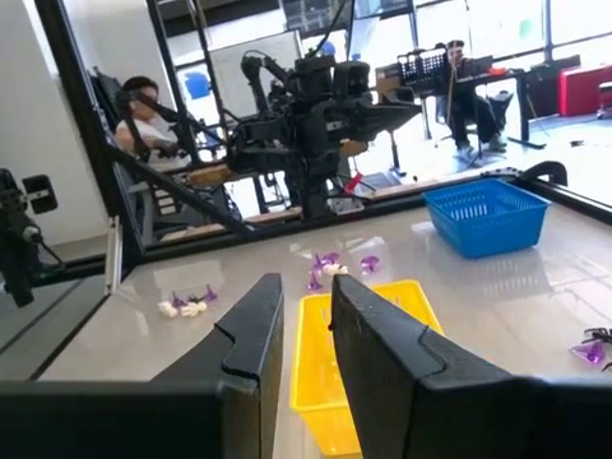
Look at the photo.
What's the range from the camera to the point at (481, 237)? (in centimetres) 51.0 centimetres
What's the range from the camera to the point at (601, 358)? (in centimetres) 31.9 centimetres
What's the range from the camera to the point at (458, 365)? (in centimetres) 6.5 centimetres
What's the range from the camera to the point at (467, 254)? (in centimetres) 52.5 centimetres
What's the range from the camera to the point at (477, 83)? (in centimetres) 340.2 centimetres
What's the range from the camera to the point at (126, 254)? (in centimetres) 78.6 centimetres
